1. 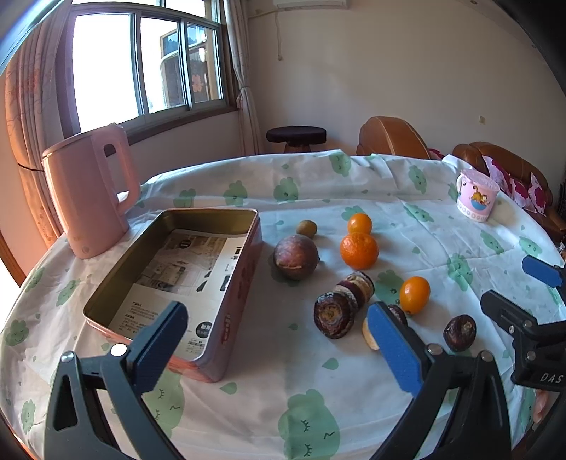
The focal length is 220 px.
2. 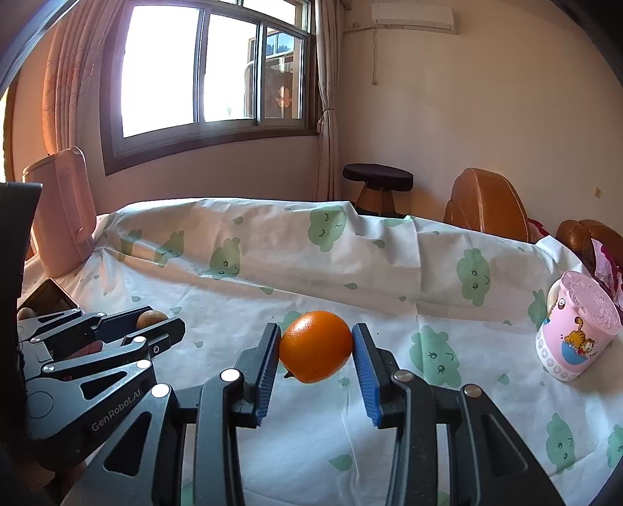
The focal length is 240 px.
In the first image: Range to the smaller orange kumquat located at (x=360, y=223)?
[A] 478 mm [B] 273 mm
B
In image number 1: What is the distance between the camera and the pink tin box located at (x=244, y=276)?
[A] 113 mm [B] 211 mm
B
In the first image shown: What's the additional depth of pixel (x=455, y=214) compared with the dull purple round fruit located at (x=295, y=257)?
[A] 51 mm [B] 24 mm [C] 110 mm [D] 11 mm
C
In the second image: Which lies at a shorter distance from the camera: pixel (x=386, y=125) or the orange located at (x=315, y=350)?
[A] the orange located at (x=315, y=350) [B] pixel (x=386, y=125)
A
